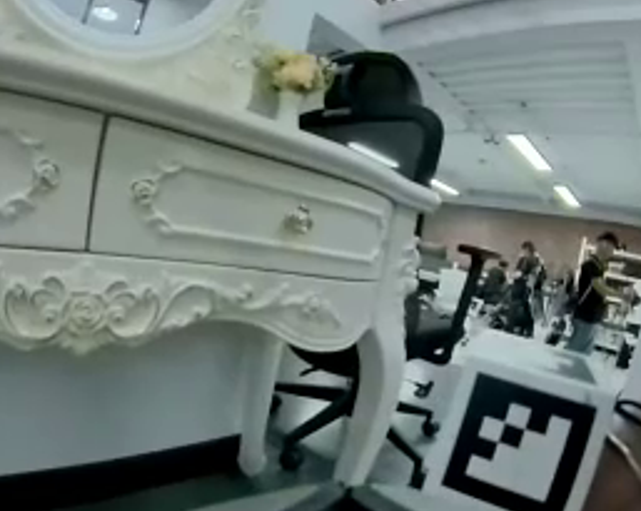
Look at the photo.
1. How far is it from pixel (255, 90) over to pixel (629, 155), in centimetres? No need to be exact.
486 centimetres
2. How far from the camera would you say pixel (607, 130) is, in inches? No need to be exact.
137 inches
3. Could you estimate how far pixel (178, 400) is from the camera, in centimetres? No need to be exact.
84 centimetres
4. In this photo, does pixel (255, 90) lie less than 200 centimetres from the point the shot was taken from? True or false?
true
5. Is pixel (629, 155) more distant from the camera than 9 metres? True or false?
false
